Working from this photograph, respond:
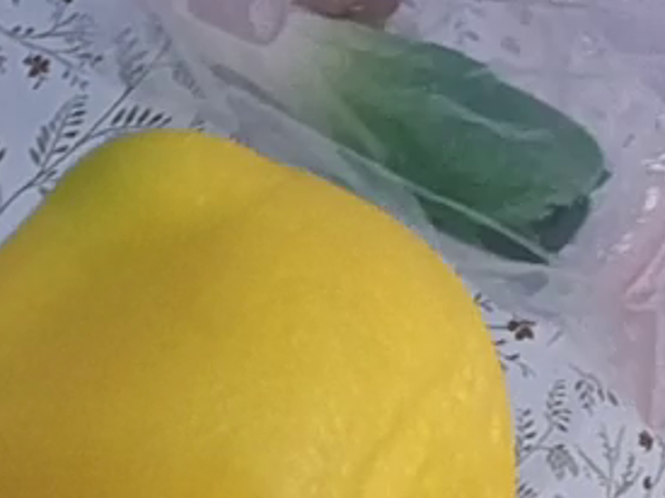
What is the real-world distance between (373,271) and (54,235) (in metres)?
0.03

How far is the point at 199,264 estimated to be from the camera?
0.07 metres

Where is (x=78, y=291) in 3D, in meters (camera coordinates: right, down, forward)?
(-0.022, 0.004, 0.068)

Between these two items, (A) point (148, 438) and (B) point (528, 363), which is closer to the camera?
(A) point (148, 438)

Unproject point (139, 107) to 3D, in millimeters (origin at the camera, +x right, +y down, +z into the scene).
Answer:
(-98, -72, 405)

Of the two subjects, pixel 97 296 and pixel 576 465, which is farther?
pixel 576 465

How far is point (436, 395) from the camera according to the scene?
7.2 centimetres

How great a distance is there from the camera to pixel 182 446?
61 millimetres

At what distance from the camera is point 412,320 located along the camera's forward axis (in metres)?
0.07

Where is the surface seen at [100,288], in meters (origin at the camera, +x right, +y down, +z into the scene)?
(-0.020, 0.004, 0.068)

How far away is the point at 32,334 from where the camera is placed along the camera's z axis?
0.07 m

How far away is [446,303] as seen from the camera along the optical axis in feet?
0.25

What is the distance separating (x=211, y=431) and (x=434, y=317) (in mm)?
24

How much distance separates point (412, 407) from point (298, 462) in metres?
0.01

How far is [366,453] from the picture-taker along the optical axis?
0.219 ft

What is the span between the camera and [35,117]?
377 millimetres

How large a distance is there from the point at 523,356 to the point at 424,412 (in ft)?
1.25

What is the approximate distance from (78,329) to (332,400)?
2.2 cm

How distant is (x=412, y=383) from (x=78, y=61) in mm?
373

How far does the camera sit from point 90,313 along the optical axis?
0.07 metres
